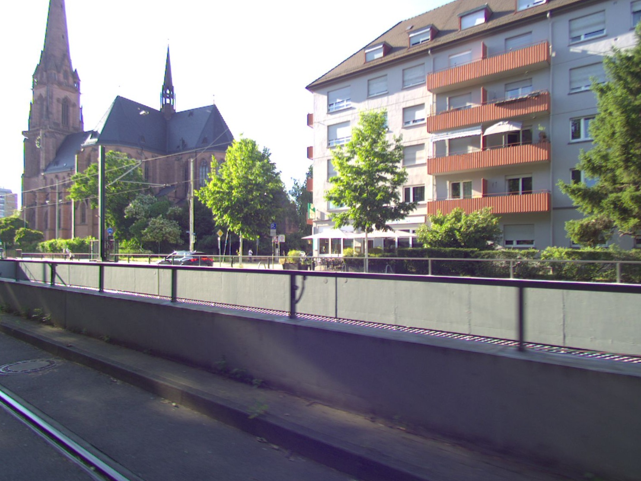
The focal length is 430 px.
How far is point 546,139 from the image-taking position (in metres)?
26.9

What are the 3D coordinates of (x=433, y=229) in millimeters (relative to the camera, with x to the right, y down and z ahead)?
(6630, -663, 25982)

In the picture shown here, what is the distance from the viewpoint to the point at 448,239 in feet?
82.9

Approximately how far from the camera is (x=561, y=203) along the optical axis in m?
26.5

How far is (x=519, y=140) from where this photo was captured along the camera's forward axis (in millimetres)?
33098

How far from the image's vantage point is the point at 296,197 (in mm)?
67919

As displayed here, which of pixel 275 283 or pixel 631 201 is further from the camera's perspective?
pixel 631 201

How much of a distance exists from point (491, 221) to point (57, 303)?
22428 mm

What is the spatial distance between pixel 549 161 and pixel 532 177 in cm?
128

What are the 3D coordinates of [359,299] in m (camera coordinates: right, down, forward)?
(1.12, 1.70, 12.75)

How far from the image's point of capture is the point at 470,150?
98.0 feet

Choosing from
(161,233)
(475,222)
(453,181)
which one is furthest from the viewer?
(161,233)

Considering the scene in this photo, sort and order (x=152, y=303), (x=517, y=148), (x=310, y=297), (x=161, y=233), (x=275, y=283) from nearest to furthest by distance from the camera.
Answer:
1. (x=310, y=297)
2. (x=275, y=283)
3. (x=152, y=303)
4. (x=517, y=148)
5. (x=161, y=233)

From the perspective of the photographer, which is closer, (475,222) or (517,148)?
(475,222)

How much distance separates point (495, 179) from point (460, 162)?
2.42 metres

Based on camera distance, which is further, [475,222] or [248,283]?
[475,222]

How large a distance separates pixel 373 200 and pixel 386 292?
10095mm

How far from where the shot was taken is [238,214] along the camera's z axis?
2865cm

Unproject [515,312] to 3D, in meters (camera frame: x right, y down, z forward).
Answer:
(4.46, 1.60, 10.23)

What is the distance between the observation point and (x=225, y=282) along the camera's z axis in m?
16.4

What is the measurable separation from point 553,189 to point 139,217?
171 feet

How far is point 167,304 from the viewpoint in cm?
1883

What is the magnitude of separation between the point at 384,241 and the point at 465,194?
6.86 metres
